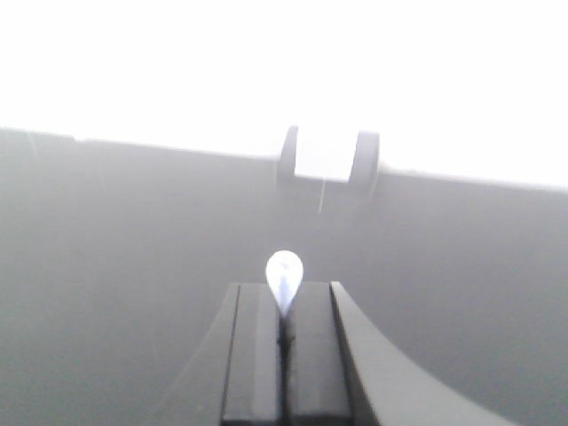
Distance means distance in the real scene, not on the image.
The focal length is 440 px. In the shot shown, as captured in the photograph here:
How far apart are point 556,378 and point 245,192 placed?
46.9cm

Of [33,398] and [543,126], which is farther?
[543,126]

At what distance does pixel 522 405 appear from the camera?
0.332m

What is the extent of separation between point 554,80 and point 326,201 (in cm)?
34.1

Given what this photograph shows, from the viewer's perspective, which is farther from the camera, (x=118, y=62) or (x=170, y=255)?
(x=118, y=62)

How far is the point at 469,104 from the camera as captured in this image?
24.63 inches

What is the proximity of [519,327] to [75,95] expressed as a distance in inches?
31.27

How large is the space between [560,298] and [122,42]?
72.2cm

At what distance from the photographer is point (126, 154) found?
836mm

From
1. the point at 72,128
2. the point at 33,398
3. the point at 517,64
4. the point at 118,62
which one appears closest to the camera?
the point at 33,398

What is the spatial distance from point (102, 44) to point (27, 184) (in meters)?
0.267

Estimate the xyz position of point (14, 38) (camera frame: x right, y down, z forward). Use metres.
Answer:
(-0.484, -0.290, 0.794)

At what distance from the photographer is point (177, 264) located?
51.4cm

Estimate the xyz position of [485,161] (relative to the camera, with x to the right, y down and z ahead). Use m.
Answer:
(0.301, -0.057, 0.658)

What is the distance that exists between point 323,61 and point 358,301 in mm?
371

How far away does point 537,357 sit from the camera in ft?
1.237

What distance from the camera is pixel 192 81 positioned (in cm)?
73.4

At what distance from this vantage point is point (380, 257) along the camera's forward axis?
53.5 centimetres

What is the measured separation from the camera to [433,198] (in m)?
0.676

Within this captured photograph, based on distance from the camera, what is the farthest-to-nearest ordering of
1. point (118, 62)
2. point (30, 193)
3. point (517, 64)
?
point (118, 62) > point (30, 193) > point (517, 64)

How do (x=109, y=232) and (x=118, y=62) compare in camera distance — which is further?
(x=118, y=62)

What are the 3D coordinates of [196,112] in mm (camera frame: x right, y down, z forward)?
(-151, -151, 762)

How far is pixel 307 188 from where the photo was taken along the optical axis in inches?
26.92
